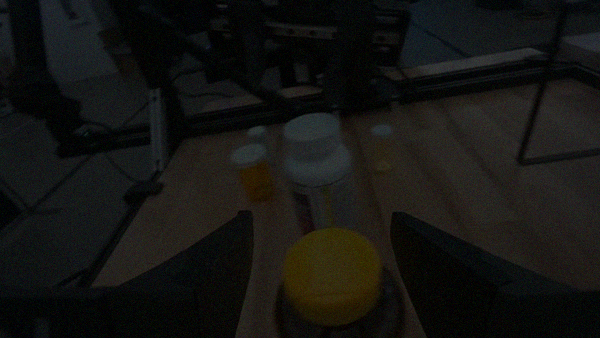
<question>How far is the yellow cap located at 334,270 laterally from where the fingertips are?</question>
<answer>right: 0.6 cm</answer>
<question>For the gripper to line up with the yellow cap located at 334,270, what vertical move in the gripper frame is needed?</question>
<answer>down: 3.7 cm</answer>
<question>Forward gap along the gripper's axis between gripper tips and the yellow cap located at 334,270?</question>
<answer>approx. 2.0 cm</answer>
